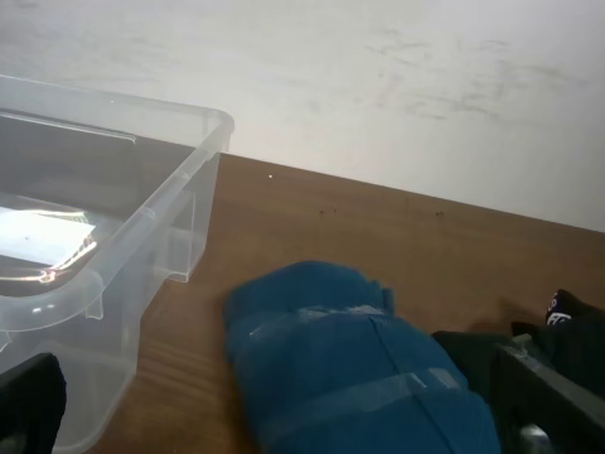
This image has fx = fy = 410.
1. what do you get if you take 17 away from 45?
45 minus 17 is 28.
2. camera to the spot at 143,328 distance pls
Close to 31.8 centimeters.
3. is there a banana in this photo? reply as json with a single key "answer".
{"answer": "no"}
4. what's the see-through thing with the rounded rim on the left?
it's a clear plastic storage bin.
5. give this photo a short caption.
folded blue fabric beside a clear bin
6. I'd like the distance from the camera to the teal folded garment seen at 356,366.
Approximately 23.8 centimeters.
